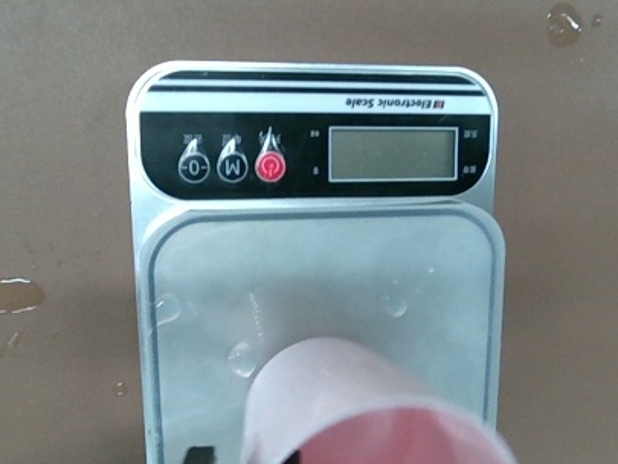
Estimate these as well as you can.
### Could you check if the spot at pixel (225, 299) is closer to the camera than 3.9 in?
no

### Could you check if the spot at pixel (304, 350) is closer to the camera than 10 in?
yes

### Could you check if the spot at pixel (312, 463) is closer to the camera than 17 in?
yes

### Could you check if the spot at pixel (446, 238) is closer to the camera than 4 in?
no

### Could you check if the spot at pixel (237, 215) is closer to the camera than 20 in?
yes

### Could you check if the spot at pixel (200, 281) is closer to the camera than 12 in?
yes

